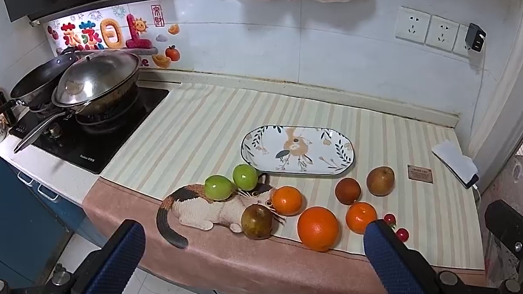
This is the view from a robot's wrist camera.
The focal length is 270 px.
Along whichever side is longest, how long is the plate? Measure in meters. 0.284
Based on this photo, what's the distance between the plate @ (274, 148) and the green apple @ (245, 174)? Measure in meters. 0.135
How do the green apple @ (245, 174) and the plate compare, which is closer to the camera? green apple
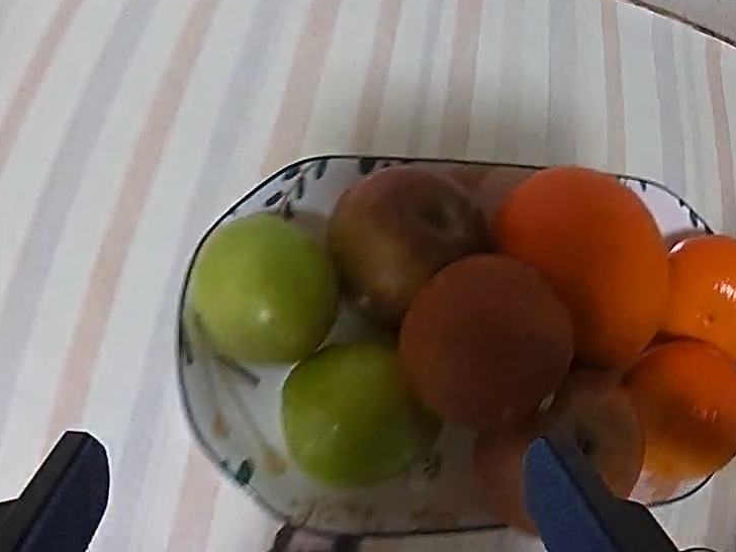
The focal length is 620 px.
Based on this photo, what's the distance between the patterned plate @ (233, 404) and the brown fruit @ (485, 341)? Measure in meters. 0.111
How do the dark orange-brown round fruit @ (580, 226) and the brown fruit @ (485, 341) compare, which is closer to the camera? brown fruit
